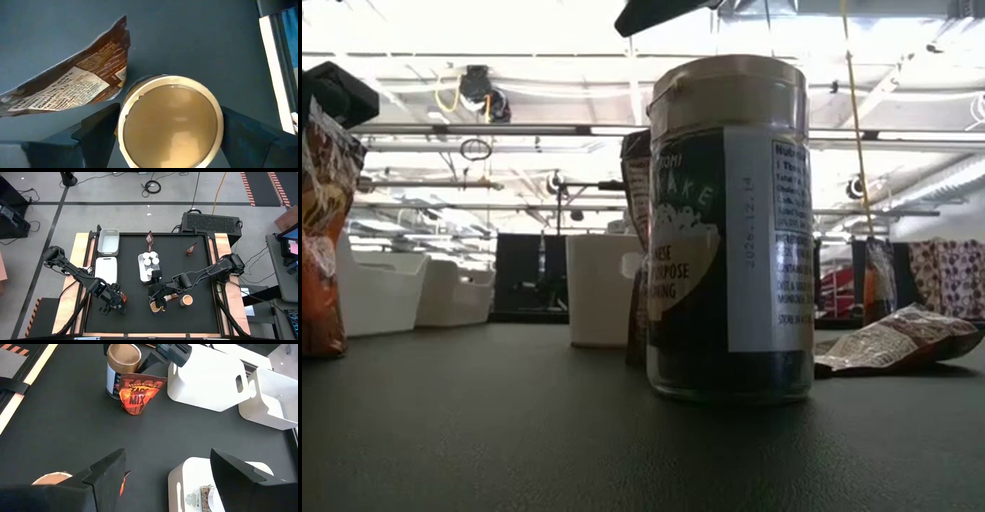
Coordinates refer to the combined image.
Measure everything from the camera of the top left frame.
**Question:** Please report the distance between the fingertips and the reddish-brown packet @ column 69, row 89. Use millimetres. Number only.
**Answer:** 64

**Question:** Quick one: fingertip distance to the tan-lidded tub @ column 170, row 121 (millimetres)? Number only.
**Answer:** 29

